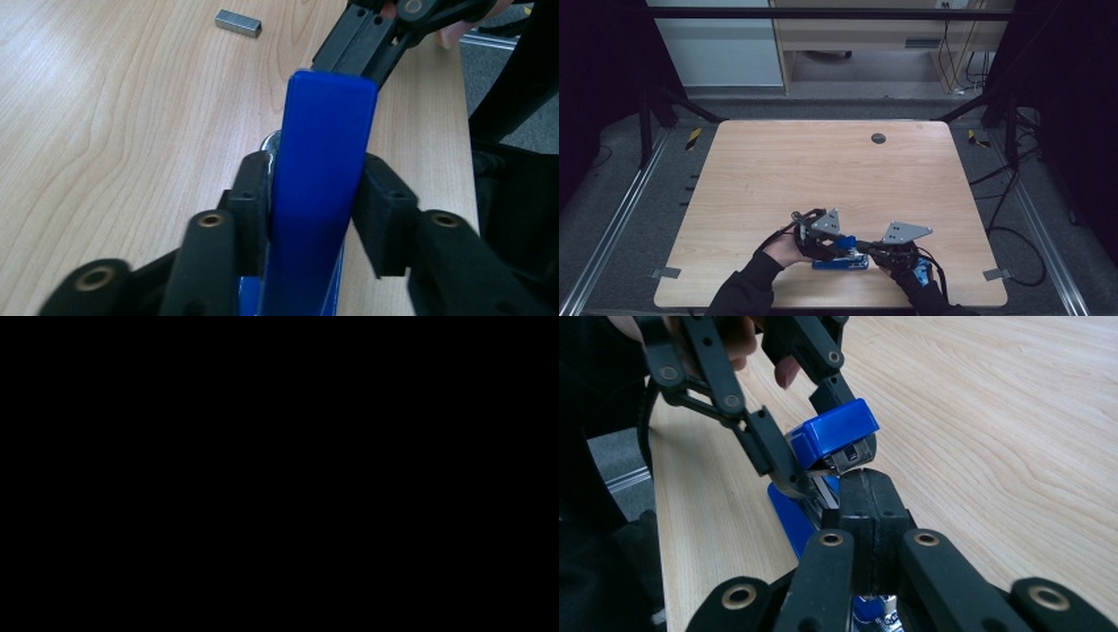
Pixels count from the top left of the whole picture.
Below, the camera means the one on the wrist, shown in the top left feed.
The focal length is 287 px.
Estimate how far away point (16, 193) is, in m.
0.171
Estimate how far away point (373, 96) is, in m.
0.071
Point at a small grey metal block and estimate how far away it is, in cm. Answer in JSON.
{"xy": [239, 22], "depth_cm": 22.6}
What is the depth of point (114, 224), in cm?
16.5
